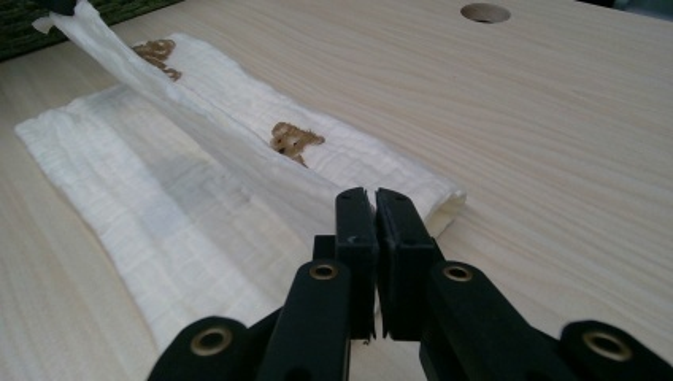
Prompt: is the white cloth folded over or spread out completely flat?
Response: it's partly folded over, with one edge lifted up.

Prompt: Could you estimate how much farther the spot at pixel (19, 73) is from the camera than the spot at pixel (227, 265)?
Response: Subtracting the depth of the spot at pixel (227, 265) from that of the spot at pixel (19, 73) gives 140 mm.

Prompt: The spot at pixel (411, 61) is less than 100 mm from camera, true? (yes/no)
Response: no

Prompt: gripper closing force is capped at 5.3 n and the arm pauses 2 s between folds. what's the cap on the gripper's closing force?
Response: 5.3 n

Prompt: The spot at pixel (100, 356) closer than the spot at pixel (478, 169)? (yes/no)
Response: yes

Prompt: Say whether the cloth @ (161, 208) is located less than 100 mm from the camera that shot this. (yes/no)
Response: no

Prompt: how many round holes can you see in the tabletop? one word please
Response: one

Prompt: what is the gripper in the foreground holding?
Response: nothing that i can see

